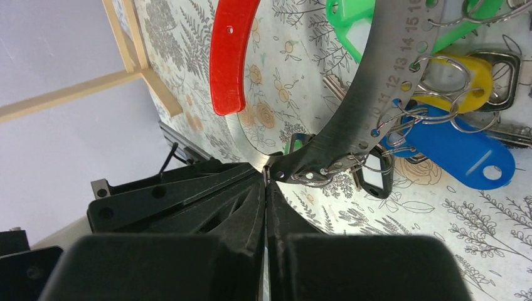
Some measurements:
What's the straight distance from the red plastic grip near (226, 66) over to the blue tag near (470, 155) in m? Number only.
0.114
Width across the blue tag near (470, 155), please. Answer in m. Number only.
0.019
